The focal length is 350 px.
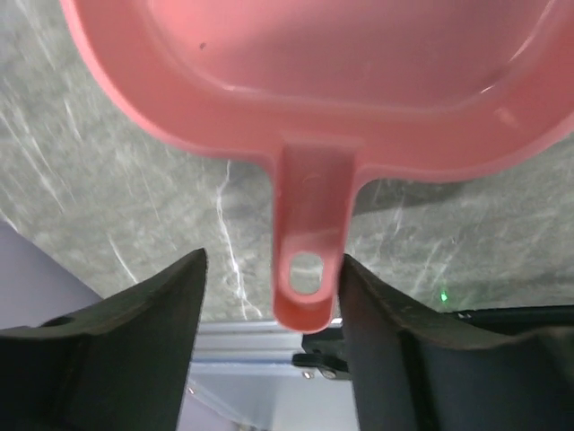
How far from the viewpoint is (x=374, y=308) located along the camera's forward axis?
8.7 centimetres

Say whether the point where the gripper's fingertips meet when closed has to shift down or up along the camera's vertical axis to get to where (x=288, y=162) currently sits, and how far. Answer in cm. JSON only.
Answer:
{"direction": "up", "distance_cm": 3.5}

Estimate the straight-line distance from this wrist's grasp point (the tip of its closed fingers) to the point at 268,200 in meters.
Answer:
0.032

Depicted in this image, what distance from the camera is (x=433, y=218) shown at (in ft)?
0.519

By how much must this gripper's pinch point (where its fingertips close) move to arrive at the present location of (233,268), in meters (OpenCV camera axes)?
(-0.026, 0.014, 0.067)

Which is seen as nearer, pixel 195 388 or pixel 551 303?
pixel 551 303

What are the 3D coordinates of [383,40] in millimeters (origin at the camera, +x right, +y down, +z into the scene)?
(31, -55, 109)

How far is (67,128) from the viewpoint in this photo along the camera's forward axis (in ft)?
0.516

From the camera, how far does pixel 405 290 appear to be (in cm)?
20.1

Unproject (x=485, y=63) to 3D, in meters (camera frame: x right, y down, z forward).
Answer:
(0.062, -0.048, 0.109)

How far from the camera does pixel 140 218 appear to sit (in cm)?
19.6

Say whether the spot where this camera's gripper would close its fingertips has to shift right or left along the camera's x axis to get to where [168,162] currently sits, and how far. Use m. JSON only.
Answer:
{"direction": "left", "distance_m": 0.048}

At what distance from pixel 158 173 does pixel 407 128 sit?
11.4 cm

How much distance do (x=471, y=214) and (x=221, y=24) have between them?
12.5 centimetres

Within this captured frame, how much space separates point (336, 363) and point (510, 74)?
0.227 m

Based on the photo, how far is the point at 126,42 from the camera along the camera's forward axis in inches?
3.98

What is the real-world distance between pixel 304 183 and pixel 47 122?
0.412 ft

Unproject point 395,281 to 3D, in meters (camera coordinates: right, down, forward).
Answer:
(0.062, 0.036, 0.197)

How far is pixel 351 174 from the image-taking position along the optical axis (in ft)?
0.356

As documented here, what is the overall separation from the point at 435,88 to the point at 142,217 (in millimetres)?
158

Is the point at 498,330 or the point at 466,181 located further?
the point at 498,330

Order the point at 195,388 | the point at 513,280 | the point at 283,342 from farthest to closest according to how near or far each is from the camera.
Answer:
1. the point at 195,388
2. the point at 283,342
3. the point at 513,280

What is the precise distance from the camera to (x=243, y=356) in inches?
12.12

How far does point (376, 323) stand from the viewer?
0.273 ft

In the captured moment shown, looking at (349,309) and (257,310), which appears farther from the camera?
(257,310)

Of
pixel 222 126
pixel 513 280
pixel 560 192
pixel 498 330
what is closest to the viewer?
pixel 222 126
